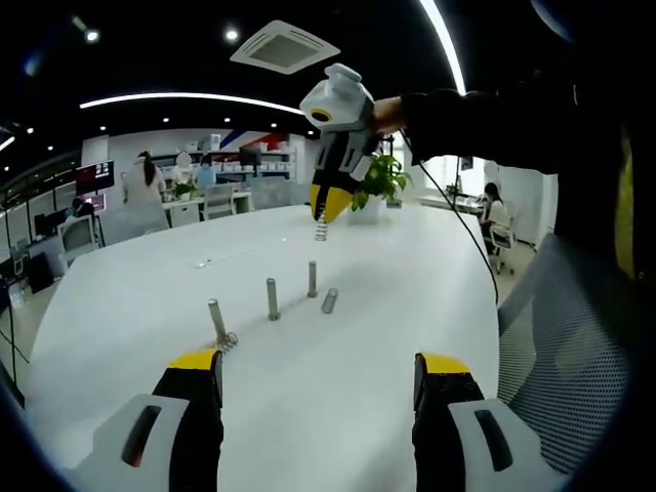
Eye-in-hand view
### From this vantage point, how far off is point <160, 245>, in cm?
60.0 cm

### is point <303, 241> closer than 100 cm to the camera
yes

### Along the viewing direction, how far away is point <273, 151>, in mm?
5792 mm

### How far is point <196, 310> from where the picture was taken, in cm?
28.7 cm

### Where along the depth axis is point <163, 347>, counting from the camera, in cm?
19.9 cm

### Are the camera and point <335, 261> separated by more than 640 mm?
no

